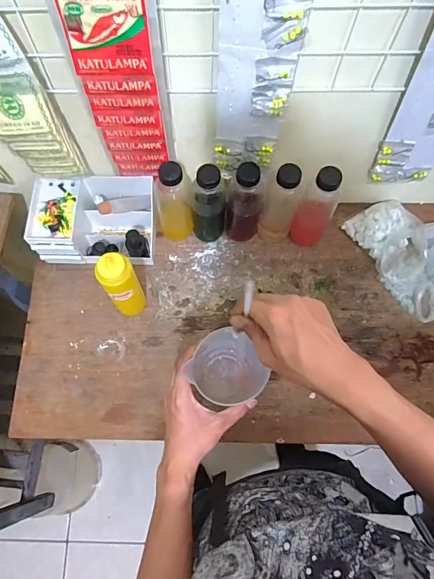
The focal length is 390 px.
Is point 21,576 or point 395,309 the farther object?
point 21,576

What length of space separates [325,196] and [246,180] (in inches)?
5.73

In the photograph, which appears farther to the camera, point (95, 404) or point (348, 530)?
point (95, 404)

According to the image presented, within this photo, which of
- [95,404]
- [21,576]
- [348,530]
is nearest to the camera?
[348,530]

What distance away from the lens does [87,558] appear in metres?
1.235

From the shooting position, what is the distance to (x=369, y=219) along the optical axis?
2.680 feet

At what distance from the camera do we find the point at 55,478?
43.12 inches

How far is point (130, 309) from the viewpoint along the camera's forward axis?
0.726 m

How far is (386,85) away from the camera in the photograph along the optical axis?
599 mm

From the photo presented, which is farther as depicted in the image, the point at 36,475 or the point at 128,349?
the point at 36,475

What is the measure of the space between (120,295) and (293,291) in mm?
349

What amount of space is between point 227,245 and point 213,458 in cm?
80.5

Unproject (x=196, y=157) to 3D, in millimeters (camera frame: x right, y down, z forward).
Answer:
(-40, -243, 738)

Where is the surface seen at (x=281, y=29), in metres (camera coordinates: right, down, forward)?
(0.074, -0.301, 0.479)

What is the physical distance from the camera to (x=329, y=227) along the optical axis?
842 millimetres

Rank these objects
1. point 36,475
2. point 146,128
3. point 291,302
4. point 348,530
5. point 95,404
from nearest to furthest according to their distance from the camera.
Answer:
point 348,530, point 291,302, point 146,128, point 95,404, point 36,475

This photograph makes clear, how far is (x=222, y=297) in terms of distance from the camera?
0.782 m

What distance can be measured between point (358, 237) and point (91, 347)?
583mm

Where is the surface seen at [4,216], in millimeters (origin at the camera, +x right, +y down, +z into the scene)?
(-419, -141, 756)

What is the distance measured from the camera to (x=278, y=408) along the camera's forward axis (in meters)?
0.704

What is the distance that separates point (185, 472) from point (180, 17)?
56.0cm

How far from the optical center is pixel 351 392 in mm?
368

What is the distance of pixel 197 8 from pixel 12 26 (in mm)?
232
